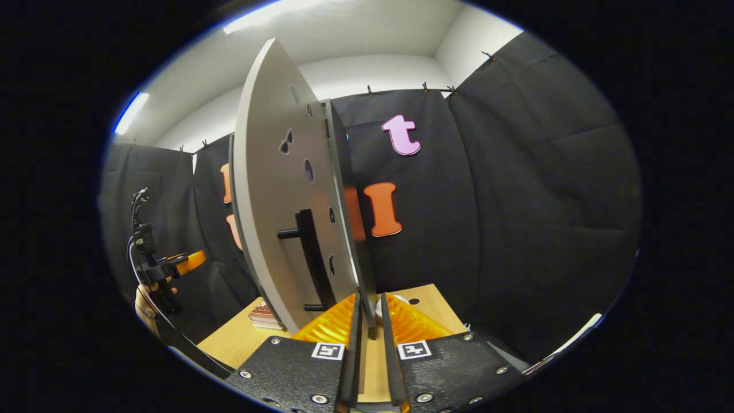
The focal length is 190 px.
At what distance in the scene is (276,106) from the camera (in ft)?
0.452

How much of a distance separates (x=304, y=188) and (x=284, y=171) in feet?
0.167

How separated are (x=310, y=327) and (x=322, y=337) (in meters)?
0.012

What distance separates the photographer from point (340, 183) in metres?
0.390

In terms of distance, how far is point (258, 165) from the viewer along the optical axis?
0.344ft

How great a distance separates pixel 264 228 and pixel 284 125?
12.6cm

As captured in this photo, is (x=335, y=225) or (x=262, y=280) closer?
(x=262, y=280)

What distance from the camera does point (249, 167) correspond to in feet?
0.311

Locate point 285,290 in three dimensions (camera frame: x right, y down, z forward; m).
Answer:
(-0.058, 0.063, 0.106)

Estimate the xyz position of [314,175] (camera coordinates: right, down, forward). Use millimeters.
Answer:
(-77, -57, 245)

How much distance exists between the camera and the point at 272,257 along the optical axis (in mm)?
104

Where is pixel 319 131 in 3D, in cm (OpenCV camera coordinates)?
(-9.7, -17.6, 31.5)

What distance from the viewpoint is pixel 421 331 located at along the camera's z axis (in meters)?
0.081

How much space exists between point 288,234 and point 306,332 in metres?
0.075

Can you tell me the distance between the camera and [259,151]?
0.353ft

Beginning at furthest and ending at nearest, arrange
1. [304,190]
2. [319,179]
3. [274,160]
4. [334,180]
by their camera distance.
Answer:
[334,180] → [319,179] → [304,190] → [274,160]

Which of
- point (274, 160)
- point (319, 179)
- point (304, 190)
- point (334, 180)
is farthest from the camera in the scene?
point (334, 180)

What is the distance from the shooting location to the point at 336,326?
0.085 metres

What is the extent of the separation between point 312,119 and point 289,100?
105 mm

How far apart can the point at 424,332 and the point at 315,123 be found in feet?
1.171

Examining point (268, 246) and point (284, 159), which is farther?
point (284, 159)

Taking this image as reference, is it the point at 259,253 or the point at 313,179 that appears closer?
the point at 259,253

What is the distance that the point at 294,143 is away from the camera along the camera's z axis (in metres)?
0.180
